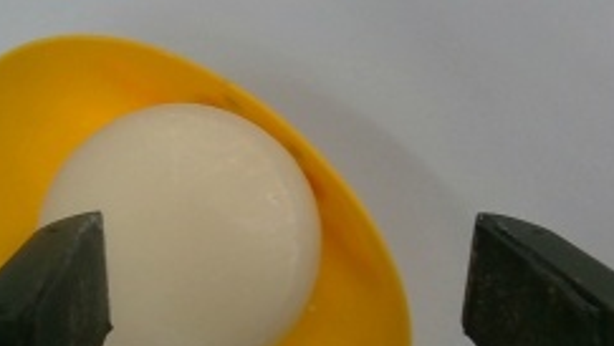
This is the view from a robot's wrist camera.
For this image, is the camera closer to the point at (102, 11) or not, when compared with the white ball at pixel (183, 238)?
no
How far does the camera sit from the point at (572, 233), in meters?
0.178 m
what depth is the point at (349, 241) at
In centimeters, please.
13.2 cm
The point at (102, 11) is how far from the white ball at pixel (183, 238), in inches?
4.7 in
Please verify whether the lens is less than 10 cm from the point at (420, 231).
no
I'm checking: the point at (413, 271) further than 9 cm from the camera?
yes
